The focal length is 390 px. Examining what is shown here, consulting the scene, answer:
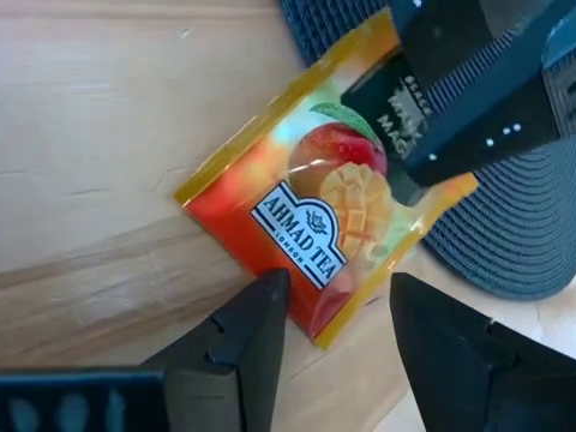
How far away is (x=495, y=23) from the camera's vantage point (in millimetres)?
108

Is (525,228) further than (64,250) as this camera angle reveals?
Yes

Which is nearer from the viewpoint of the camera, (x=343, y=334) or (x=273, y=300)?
(x=273, y=300)

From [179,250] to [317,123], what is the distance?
1.86 inches

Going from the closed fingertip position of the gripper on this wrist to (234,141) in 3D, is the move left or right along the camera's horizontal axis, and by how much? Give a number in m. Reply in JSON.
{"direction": "left", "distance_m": 0.028}

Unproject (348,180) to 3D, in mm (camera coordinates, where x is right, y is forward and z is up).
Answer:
(16, 104, 9)

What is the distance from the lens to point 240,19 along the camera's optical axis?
0.332ft

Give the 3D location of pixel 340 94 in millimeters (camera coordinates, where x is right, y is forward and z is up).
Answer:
(14, 104, 33)

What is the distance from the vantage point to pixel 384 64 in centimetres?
10.7

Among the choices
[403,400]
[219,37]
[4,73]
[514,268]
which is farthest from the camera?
[514,268]

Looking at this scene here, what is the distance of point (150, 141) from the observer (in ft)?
0.279

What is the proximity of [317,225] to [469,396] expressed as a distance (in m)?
0.052

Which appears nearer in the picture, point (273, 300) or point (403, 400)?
point (273, 300)

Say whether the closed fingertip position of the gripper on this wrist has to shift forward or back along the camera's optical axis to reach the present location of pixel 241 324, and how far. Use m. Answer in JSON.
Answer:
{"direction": "back", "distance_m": 0.037}

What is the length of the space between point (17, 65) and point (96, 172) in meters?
0.023

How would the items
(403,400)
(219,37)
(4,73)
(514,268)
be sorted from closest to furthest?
(4,73) → (219,37) → (403,400) → (514,268)

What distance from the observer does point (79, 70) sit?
0.079 meters

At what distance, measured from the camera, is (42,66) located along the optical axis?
2.97 inches

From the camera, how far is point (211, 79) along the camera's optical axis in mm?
95

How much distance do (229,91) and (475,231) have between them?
0.111 meters

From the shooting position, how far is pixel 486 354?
62mm

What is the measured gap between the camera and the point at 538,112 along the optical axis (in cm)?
7.8

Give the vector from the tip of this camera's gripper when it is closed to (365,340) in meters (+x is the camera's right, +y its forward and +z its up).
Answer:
(0.008, 0.003, -0.016)

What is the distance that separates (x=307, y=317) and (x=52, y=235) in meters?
0.060

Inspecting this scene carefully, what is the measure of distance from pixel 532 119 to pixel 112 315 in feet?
0.311

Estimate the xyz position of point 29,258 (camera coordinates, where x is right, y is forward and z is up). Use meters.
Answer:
(-0.046, 0.071, -0.008)

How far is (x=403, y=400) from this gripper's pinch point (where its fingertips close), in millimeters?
46
